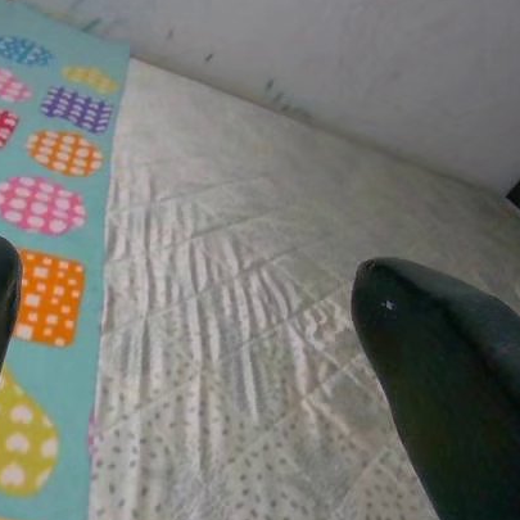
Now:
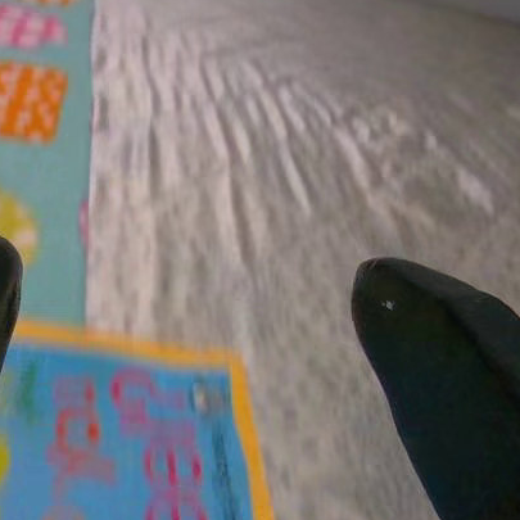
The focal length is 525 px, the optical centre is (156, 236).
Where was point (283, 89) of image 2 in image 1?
[253, 276]
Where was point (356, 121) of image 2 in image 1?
[307, 315]
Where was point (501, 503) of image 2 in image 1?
on the gripper
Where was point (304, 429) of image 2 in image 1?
out of view
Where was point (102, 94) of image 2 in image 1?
[110, 286]
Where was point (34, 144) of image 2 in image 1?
[58, 350]
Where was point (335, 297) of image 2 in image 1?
[263, 507]
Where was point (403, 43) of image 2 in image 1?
[363, 211]
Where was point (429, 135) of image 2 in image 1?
hidden
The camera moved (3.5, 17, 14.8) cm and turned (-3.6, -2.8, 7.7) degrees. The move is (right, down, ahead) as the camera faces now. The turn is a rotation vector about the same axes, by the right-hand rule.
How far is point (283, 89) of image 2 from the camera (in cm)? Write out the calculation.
Match in image 1: (253, 276)
Lens distortion: small
Without the rotation = (253, 276) rotated by (3.6, 2.8, -7.7) degrees = (282, 228)
Shift in y = 228 - 89 = 139 px
Pixels from centre = 228 - 236 = -8 px
Depth = (focal length · move down - pixels from centre · move ahead) / shift = (525 · 17 - (-8) · 14.8) / 139 = (8925 - (-118.4)) / 139 = 9043.4 / 139 = 65.1 cm
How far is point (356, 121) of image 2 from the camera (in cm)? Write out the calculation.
Match in image 1: (307, 315)
Lens distortion: small
Without the rotation = (307, 315) rotated by (3.6, 2.8, -7.7) degrees = (341, 260)
Shift in y = 260 - 121 = 139 px
Pixels from centre = 260 - 236 = 24 px
Depth = (focal length · move down - pixels from centre · move ahead) / shift = (525 · 17 - 24 · 14.8) / 139 = (8925 - 355.2) / 139 = 8569.8 / 139 = 61.7 cm
